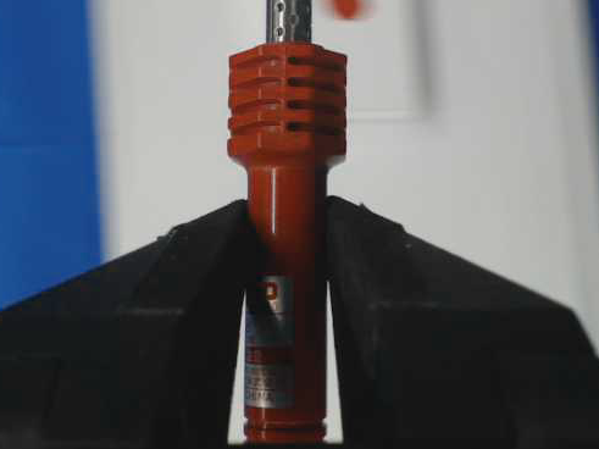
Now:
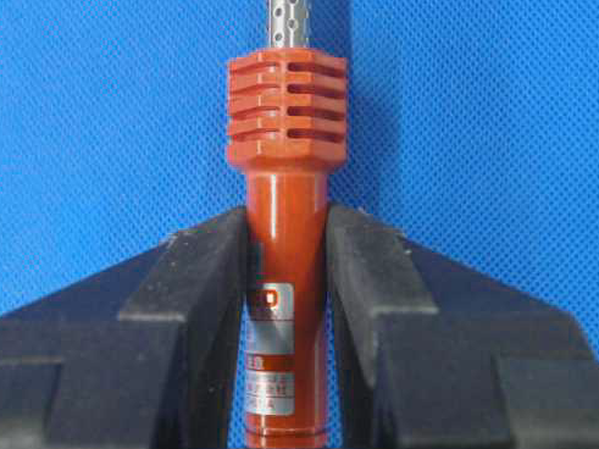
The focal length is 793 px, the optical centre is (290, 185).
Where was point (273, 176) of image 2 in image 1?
moved
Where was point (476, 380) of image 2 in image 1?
on the gripper
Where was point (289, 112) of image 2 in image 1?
moved
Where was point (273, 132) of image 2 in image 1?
moved
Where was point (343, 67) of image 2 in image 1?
moved
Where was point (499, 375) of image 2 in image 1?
on the gripper
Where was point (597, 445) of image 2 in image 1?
on the gripper
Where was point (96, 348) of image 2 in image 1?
on the gripper
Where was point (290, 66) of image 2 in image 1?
moved
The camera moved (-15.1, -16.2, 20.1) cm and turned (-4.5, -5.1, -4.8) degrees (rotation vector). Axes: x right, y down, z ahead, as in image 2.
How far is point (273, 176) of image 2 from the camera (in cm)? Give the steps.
In image 1: it moved, so can't triangulate
Estimated depth ≈ 15.2 cm
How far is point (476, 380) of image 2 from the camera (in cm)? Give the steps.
In image 1: it moves with the camera, so can't triangulate
Estimated depth ≈ 7.6 cm
